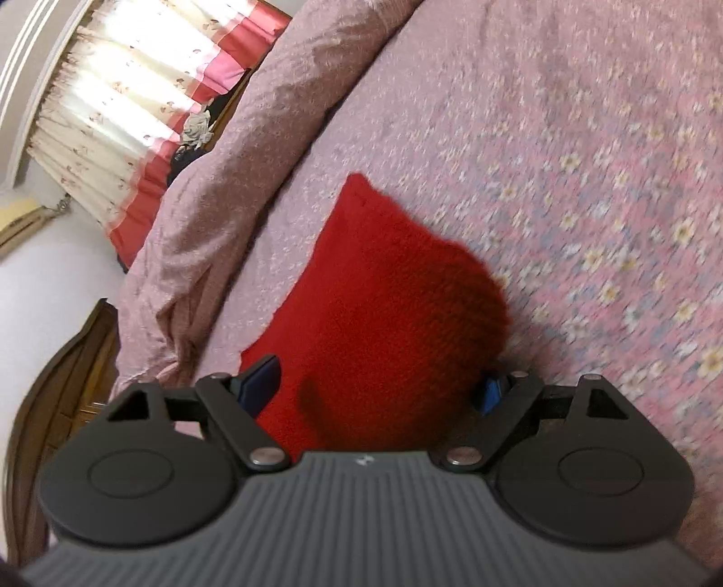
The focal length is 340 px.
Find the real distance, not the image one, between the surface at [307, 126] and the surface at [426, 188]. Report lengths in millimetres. 405 millimeters
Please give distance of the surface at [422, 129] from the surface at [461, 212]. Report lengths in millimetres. 122 millimeters
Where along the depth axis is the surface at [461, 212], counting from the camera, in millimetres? 189 millimeters
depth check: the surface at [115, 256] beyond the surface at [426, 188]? yes
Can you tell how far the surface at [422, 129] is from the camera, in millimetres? 269 millimeters
